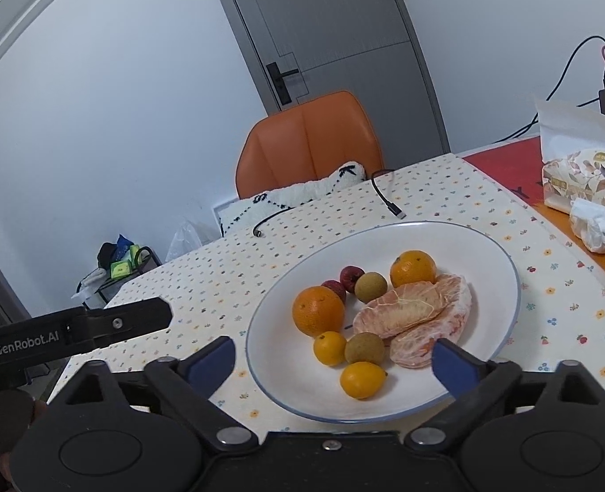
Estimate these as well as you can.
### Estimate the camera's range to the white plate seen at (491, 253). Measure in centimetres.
22.3cm.

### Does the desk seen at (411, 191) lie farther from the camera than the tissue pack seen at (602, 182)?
Yes.

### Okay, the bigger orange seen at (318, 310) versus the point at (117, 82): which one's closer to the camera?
The bigger orange seen at (318, 310).

